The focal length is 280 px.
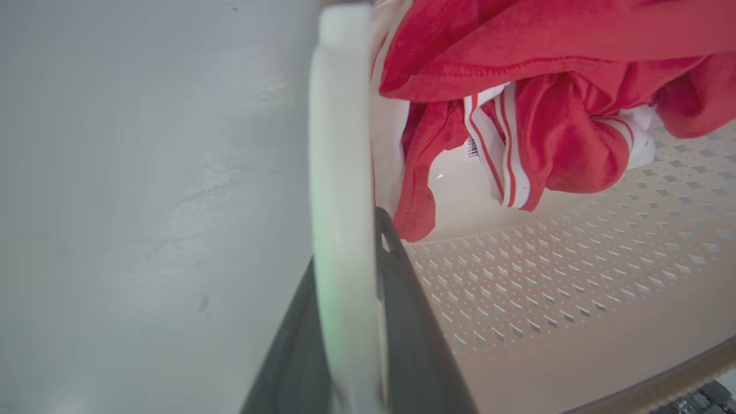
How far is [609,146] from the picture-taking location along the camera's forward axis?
0.622 ft

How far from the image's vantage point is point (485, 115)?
21.7 centimetres

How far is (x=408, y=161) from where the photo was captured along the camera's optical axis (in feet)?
0.68

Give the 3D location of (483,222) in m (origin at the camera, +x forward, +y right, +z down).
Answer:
(0.269, 0.111, 0.024)

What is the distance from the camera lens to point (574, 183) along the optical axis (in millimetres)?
211

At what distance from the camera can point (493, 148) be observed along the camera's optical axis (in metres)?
0.22

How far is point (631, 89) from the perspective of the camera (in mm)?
179

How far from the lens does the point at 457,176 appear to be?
251 millimetres

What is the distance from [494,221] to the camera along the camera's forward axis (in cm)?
26.9

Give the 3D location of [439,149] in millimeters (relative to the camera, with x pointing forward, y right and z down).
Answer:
(213, 54, -36)

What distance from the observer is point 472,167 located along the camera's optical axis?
0.25 metres
